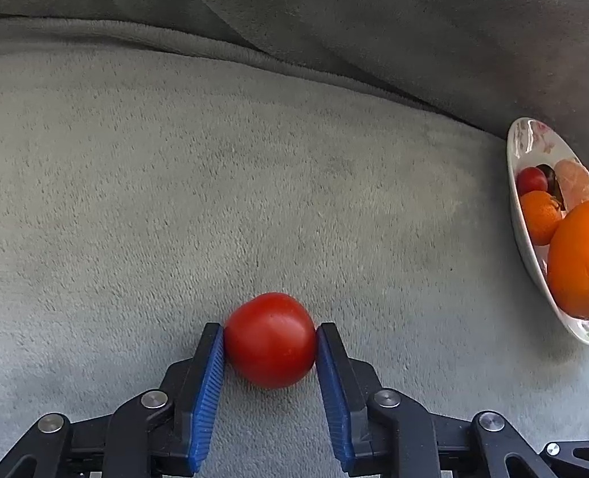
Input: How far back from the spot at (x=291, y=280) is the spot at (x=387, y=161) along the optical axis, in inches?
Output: About 1.7 in further away.
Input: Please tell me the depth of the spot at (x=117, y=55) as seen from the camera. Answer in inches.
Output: 5.9 in.
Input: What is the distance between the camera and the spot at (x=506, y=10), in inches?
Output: Approximately 4.8 in.
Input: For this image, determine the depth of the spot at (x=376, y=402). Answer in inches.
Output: About 3.0 in.
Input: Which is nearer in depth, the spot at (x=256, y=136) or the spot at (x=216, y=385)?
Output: That would be the spot at (x=216, y=385).
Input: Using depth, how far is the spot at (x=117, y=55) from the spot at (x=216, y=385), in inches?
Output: It comes to 6.5 in.
